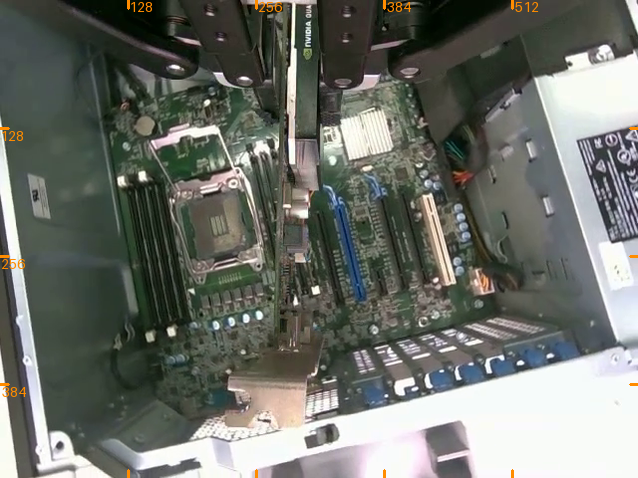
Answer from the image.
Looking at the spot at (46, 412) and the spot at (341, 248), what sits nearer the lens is the spot at (46, 412).
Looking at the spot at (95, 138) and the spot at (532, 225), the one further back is the spot at (95, 138).
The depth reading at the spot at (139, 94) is 403 millimetres.
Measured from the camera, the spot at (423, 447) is 366 millimetres away.
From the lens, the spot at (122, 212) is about 380 millimetres away.
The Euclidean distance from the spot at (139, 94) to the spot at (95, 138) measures 71 millimetres.
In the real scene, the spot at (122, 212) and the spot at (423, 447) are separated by 365 millimetres, point to point.
